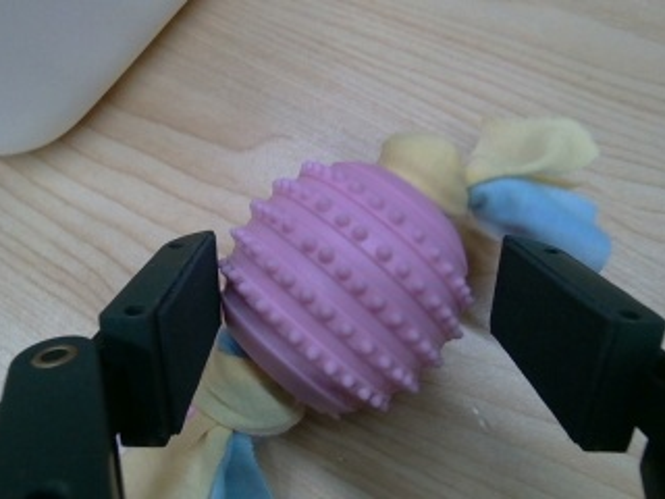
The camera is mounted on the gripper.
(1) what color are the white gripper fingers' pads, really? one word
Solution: Black
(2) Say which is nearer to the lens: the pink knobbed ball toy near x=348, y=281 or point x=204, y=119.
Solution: pink knobbed ball toy near x=348, y=281
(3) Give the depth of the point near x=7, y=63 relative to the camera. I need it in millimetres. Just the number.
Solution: 113
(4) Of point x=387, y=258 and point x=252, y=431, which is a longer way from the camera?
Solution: point x=252, y=431
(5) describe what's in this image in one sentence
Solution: A pink-purple ball toy with ridges and small bumps, with yellow and blue knotted fabric at both ends, sits on a light wood-grain surface between two black gripper fingers, with part of a white object in the top left corner.
